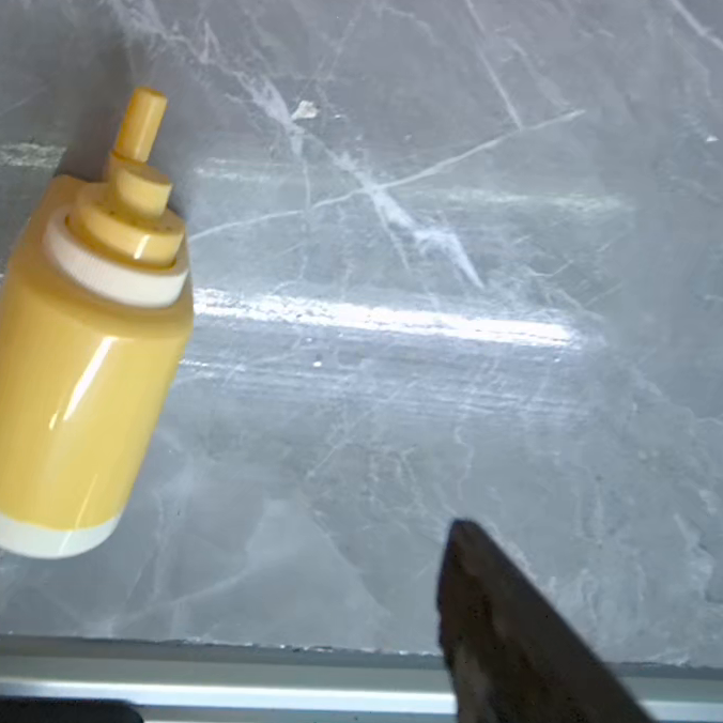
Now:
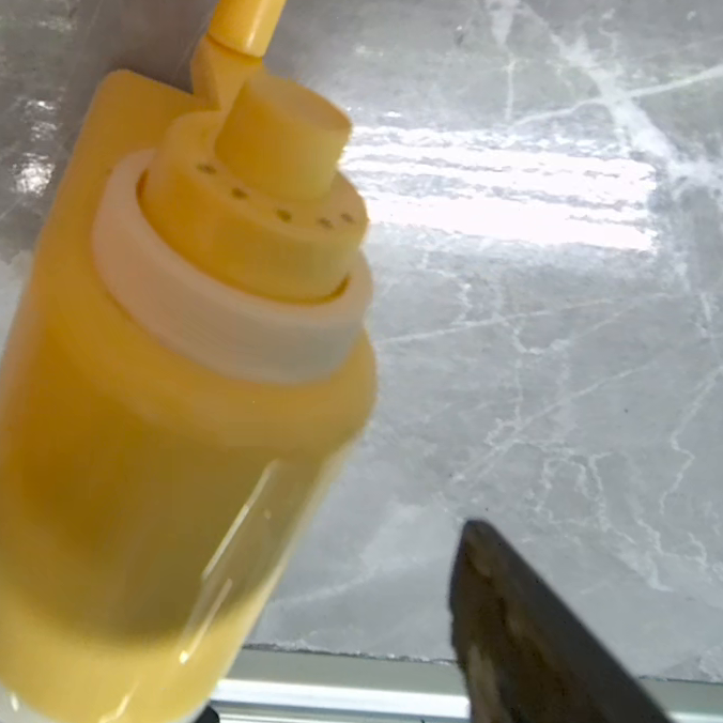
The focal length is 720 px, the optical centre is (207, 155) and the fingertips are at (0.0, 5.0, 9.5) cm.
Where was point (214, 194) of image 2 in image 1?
[102, 215]
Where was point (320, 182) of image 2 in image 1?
[158, 207]
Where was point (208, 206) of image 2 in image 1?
[99, 222]
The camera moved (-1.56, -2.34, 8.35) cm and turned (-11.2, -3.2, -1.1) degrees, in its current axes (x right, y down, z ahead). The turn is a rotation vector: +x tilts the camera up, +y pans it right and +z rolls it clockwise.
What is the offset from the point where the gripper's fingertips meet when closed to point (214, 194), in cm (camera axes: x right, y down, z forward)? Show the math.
Match in image 1: (102, 215)
Lens distortion: small
With the camera's turn undone = (102, 215) rotated by (11.2, 3.2, 1.1) degrees = (143, 72)
Shift in y = 72 - 194 = -122 px
Pixels from centre = 72 - 155 = -83 px
Depth = (focal length · move down - pixels from centre · move ahead) / shift = (720 · (-2.34) - (-83) · 8.35) / (-122) = (-1684.8 - (-693.05)) / (-122) = -991.75 / (-122) = 8.1 cm
Right of the camera = (x - centre x) · depth / focal length = (214 - 207) · 8.1 / 720 = 0.1 cm
Down from the camera = (y - centre y) · depth / focal length = (194 - 155) · 8.1 / 720 = 0.4 cm
From the fingertips = (right, down, depth) - fingertips = (0.1, 0.4, 8.1) - (0.0, 5.0, 9.5) = (0.1, -4.6, -1.4) cm
Between the fingers? no
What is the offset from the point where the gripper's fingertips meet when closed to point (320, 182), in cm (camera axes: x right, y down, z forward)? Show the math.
Match in image 1: (158, 207)
Lens distortion: small
With the camera's turn undone = (158, 207) rotated by (11.2, 3.2, 1.1) degrees = (199, 65)
Shift in x = 199 - 320 = -121 px
Pixels from centre = 199 - 207 = -8 px
Depth = (focal length · move right - pixels from centre · move ahead) / shift = (720 · (-1.56) - (-8) · 8.35) / (-121) = (-1123.2 - (-66.8)) / (-121) = -1056.4 / (-121) = 8.7 cm
Right of the camera = (x - centre x) · depth / focal length = (320 - 207) · 8.7 / 720 = 1.4 cm
Down from the camera = (y - centre y) · depth / focal length = (182 - 155) · 8.7 / 720 = 0.3 cm
From the fingertips = (right, down, depth) - fingertips = (1.4, 0.3, 8.7) - (0.0, 5.0, 9.5) = (1.4, -4.7, -0.8) cm
Between the fingers? no
